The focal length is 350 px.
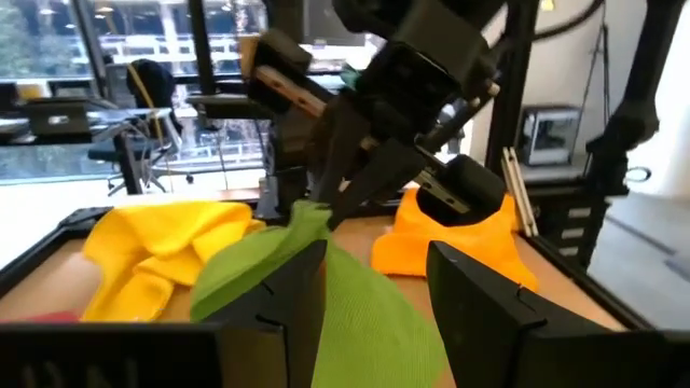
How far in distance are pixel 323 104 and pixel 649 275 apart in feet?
8.09

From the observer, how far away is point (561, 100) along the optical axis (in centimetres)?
310.4

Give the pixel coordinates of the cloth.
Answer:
[361,313]

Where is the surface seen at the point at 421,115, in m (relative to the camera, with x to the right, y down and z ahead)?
(0.047, -0.053, 0.225)

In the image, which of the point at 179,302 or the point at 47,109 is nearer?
the point at 179,302

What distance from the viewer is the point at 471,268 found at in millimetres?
82

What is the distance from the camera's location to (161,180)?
3031 millimetres

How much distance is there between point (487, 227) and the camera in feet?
1.60

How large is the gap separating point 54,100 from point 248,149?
1.66m

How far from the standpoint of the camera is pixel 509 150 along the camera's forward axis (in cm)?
59.3

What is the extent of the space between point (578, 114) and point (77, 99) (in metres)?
3.64

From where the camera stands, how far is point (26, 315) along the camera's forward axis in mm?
403

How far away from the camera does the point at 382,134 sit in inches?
8.83

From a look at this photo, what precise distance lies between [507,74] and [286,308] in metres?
0.59

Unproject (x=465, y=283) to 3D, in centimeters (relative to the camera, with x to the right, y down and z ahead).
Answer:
(2.6, 1.9, 7.7)

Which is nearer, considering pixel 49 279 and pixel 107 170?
pixel 49 279

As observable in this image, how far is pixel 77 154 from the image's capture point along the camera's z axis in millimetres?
2930

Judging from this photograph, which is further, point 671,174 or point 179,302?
point 671,174
